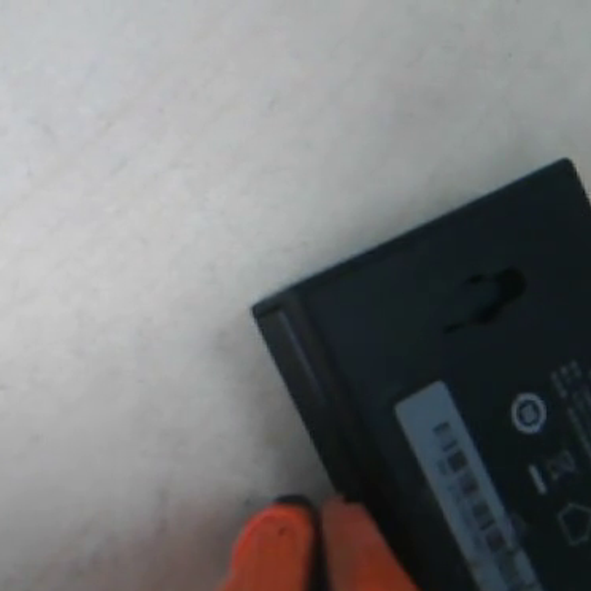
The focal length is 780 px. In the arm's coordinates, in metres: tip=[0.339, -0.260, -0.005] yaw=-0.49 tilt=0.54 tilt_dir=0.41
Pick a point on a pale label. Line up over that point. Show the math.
Pale label: pixel (474, 499)
Where the gripper would land: (309, 547)
Gap right in the picture ≈ 0.015 m
Gap up in the picture ≈ 0.010 m
Picture right, in the arm's axes = (cos(yaw), sin(yaw)) = (cos(-0.49), sin(-0.49)) = (0.882, -0.471)
Picture up, in the arm's axes = (-sin(yaw), cos(yaw)) = (0.471, 0.882)
Move = gap right × picture right + gap up × picture up = 0.015 × (0.882, -0.471) + 0.010 × (0.471, 0.882) = (0.018, 0.002) m
Goal = tip + move = (0.339, -0.260) + (0.018, 0.002) = (0.357, -0.258) m
Length of the move = √(0.018² + 0.002²) = 0.018 m
Lined up before the move (within 0.02 m)? 0.018 < 0.02, so yes
